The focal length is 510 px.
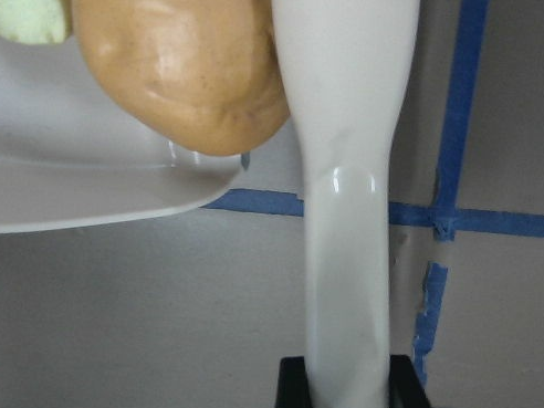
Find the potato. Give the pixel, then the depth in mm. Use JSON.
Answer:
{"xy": [177, 49], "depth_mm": 146}

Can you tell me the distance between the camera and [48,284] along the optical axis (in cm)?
26.1

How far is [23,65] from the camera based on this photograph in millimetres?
236

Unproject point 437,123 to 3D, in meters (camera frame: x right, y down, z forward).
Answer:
(0.068, -0.033, 0.206)

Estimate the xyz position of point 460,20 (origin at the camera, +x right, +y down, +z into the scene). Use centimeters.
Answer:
(7.2, -7.0, 19.3)

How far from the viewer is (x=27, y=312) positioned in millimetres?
269

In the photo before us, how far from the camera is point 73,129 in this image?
25.2 cm

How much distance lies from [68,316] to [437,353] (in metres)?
0.183

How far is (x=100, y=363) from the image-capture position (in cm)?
27.1

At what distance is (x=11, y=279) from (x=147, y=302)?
0.070 meters

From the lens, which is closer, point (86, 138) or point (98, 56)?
point (98, 56)

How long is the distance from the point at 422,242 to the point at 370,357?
0.103 meters

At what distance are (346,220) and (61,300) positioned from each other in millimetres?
186

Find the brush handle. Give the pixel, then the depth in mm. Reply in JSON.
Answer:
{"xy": [347, 216], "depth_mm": 131}

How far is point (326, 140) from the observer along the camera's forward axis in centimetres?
12.8

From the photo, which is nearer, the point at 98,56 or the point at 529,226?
the point at 98,56

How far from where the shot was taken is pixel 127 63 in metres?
0.151

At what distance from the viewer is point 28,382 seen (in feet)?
0.928

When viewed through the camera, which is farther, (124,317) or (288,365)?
(124,317)
